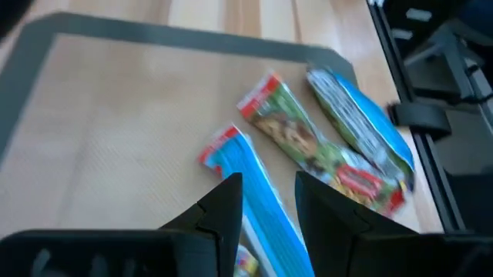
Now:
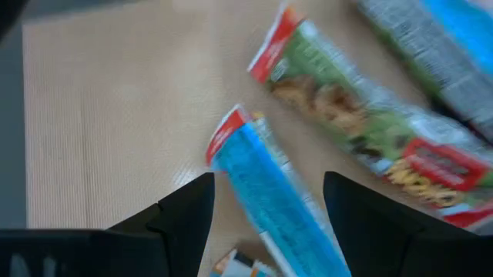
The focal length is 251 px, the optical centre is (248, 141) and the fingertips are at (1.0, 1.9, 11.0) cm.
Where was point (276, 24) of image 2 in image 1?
[264, 81]
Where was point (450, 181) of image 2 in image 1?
[365, 191]
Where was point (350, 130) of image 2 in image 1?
[307, 151]
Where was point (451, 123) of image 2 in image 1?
[363, 159]
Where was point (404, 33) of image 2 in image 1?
[336, 104]
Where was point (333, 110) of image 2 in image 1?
[298, 137]
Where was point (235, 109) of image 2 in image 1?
[231, 125]
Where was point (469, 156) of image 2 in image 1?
[375, 177]
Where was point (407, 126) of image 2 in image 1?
[339, 155]
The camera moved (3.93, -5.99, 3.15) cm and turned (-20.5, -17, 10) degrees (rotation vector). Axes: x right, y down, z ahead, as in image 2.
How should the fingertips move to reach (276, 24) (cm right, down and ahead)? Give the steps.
Same point in image 1: (264, 81)
Lens distortion: small
With the camera's turn undone = (264, 81) rotated by (20.5, 17, -10) degrees = (330, -47)
Parallax in y = -47 - 24 = -71 px
Pixels from centre = -47 - 141 = -188 px
Depth = (focal length × move down - pixels from centre × move ahead) / parallax = (251 × (-5.99) - (-188) × 3.15) / (-71) = (-1503.49 - (-592.2)) / (-71) = -911.29 / (-71) = 12.8 cm
Right of the camera = (x - centre x) × depth / focal length = (276 - 248) × 12.8 / 251 = 1.4 cm
Down from the camera = (y - centre y) × depth / focal length = (24 - 141) × 12.8 / 251 = -6.0 cm
Offset = (right, down, depth) - fingertips = (1.4, -6.0, 12.8) - (1.0, 1.9, 11.0) = (0.4, -7.9, 1.8) cm
Would the fingertips close on that exact spot? no
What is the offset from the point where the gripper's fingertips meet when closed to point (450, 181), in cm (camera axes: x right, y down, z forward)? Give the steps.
Same point in image 1: (365, 191)
Lens distortion: small
With the camera's turn undone = (365, 191) rotated by (20.5, 17, -10) degrees = (476, 67)
Parallax in y = 67 - 181 = -114 px
Pixels from centre = 67 - 141 = -74 px
Depth = (focal length × move down - pixels from centre × move ahead) / parallax = (251 × (-5.99) - (-74) × 3.15) / (-114) = (-1503.49 - (-233.1)) / (-114) = -1270.39 / (-114) = 11.1 cm
Right of the camera ≈ 9.1 cm
Down from the camera ≈ 1.8 cm
Offset = (right, down, depth) - fingertips = (9.1, 1.8, 11.1) - (1.0, 1.9, 11.0) = (8.1, -0.1, 0.1) cm
Would the fingertips close on that exact spot? no
